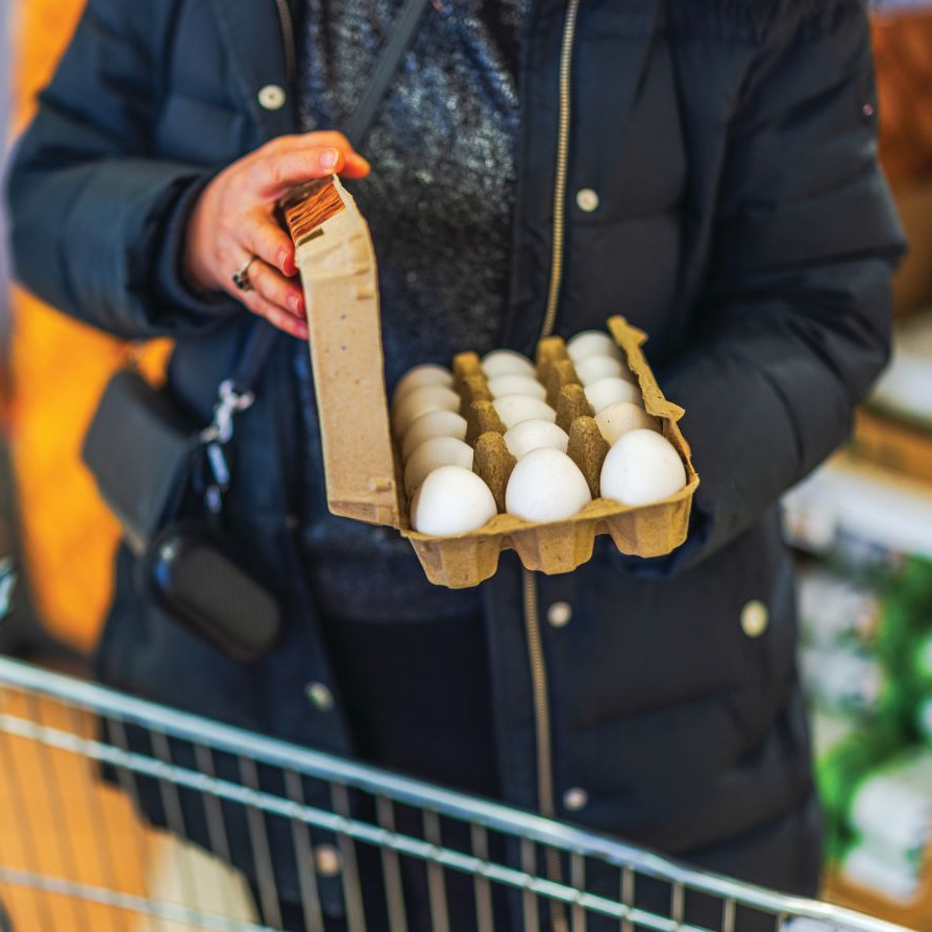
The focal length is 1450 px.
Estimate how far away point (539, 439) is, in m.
0.827
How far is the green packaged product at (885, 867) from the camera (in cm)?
178.5
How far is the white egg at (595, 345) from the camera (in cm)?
97.6
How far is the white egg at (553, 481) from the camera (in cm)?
77.6
